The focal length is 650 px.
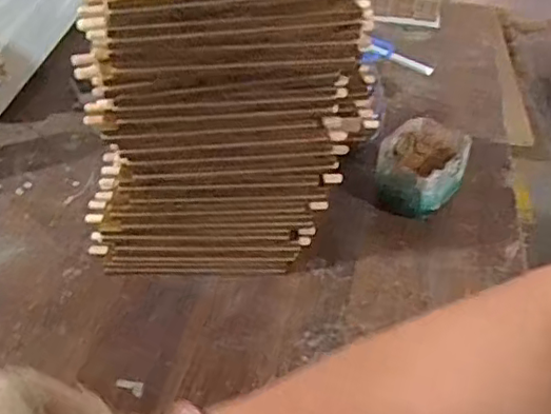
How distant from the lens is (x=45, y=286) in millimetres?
613

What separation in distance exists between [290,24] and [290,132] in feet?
0.394

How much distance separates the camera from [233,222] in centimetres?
59.7

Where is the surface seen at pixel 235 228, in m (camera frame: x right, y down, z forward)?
(-0.037, 0.019, 0.601)

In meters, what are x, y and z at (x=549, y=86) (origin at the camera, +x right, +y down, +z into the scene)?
(0.924, -0.407, 2.225)

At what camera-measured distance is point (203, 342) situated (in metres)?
0.578

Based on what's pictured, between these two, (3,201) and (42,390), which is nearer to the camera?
(42,390)

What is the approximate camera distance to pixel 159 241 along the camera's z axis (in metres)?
0.604

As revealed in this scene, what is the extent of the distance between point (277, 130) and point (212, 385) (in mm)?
218

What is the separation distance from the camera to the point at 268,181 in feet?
1.869

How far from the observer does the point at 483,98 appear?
0.888 m

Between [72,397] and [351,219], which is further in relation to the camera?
[351,219]

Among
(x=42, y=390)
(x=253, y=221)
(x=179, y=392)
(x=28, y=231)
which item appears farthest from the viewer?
(x=28, y=231)

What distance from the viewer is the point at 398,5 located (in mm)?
2014

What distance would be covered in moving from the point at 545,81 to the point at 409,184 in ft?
5.846

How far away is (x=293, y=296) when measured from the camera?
624 millimetres

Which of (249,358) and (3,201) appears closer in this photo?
(249,358)

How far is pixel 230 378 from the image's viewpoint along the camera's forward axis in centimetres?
54.6

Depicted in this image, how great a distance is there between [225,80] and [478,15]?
214.4cm

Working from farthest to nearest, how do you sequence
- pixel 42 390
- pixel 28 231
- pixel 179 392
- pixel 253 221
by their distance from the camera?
1. pixel 28 231
2. pixel 253 221
3. pixel 179 392
4. pixel 42 390

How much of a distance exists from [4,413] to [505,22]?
2.734m

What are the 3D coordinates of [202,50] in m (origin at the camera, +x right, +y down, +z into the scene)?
(-0.051, -0.109, 0.445)

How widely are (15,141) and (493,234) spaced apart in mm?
574
